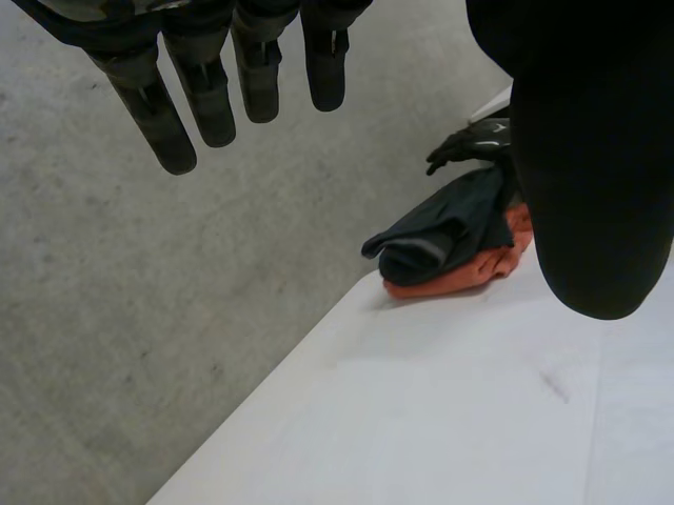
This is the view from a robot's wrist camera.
In the comparison between point <275, 418> and point <223, 419>, the closer to the camera is point <275, 418>.
From the lens, point <526, 312> is about 48.7cm away.
Measured point to point, point <440, 103> and point <275, 418> are 132.1cm apart.
The estimated depth of point <126, 407> from the camera is 58.2cm.
Along the optical axis, point <440, 103> is offset behind point <527, 314> by 104.3cm.
